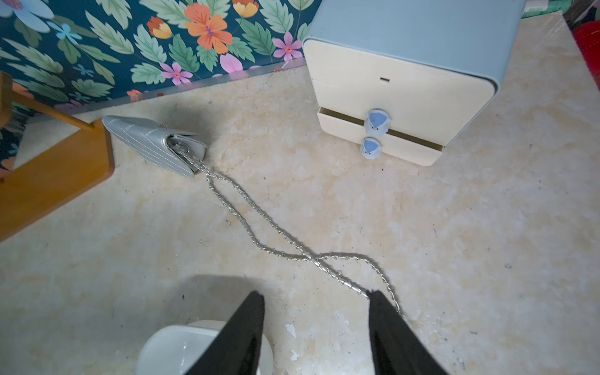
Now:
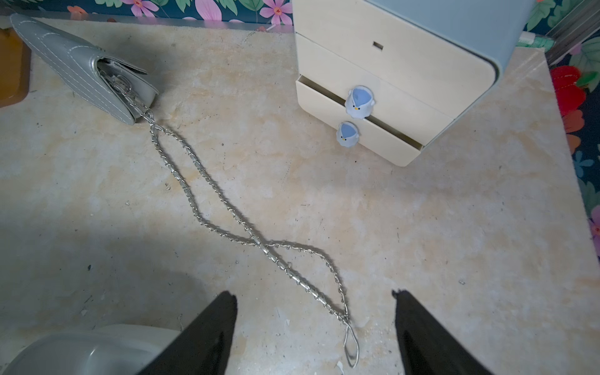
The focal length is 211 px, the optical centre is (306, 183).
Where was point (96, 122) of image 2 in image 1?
[165, 180]
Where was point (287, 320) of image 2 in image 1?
[346, 321]
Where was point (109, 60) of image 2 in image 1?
[173, 134]
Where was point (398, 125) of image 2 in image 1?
[417, 133]
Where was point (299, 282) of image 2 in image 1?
[351, 287]
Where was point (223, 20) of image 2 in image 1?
[244, 69]
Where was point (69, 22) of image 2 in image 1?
[131, 105]
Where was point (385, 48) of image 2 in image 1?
[391, 81]
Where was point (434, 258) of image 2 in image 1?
[476, 247]
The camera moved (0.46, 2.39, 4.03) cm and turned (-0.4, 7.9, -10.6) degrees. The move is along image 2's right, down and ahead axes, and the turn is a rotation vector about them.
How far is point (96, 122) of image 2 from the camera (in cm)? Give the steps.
Match in image 1: (165, 180)
Lens distortion: small
With the camera's turn undone = (165, 180) rotated by (0.4, -7.9, 10.6) degrees = (122, 146)
Disparity in x = 122 − 96 = 26 px
Pixels from centre = 122 − 306 = -184 px
Depth = (focal length × move right − pixels from centre × move ahead) / disparity = (211 × 0.46 − (-184) × 4.03) / 26 = (97.06 − (-741.52)) / 26 = 838.58 / 26 = 32.3 cm
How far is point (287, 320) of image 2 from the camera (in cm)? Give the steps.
Match in image 1: (346, 321)
Lens distortion: small, but non-square pixels can throw off triangulation
Depth ≈ 24.5 cm
